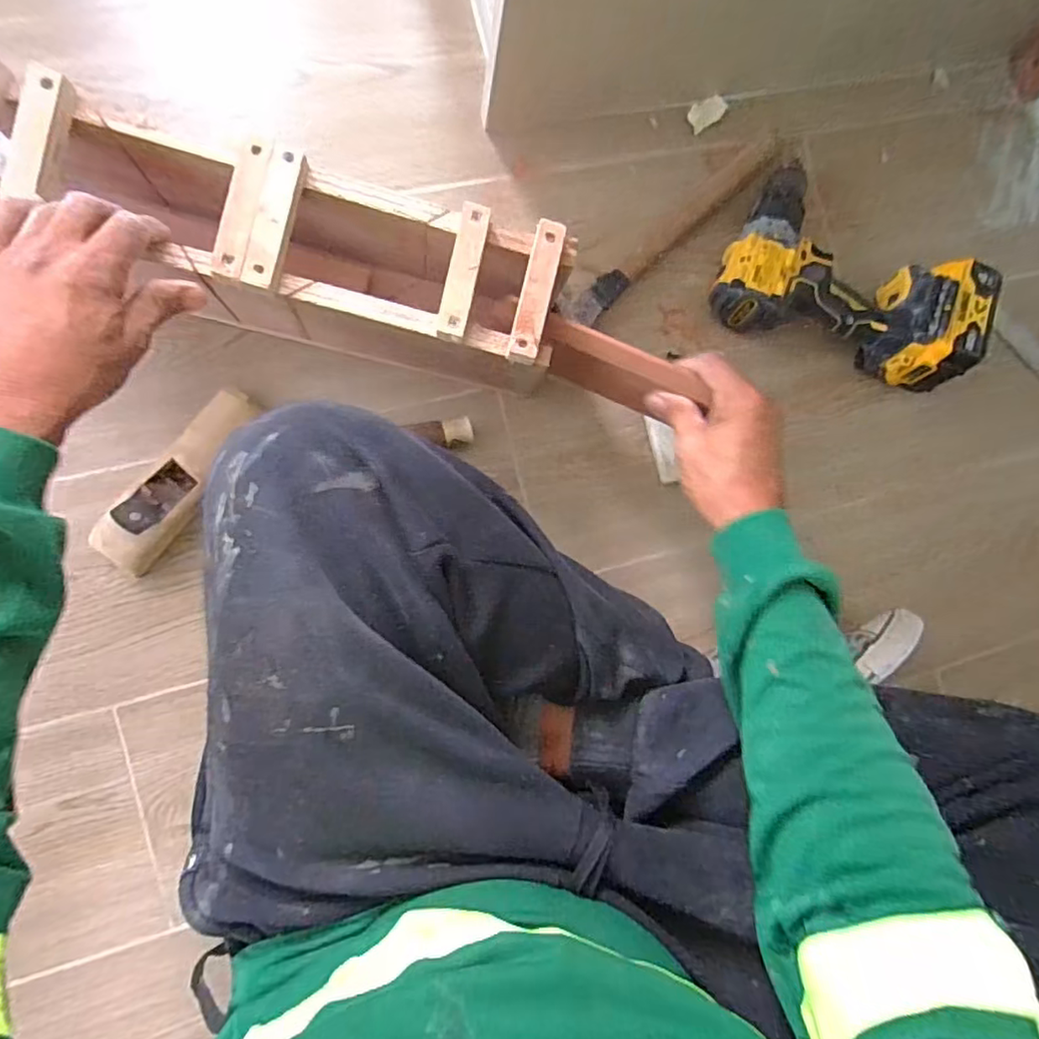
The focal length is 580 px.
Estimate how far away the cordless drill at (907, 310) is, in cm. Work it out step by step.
Edge pixels: (741, 228), (981, 360)
True size ≈ 27.7 cm
Size in pixels = √((981 − 741)² + (360 − 228)²) = 274 px
Depth = focal length × true size / size in pixels = 580 × 27.7 / 274 = 58.6 cm
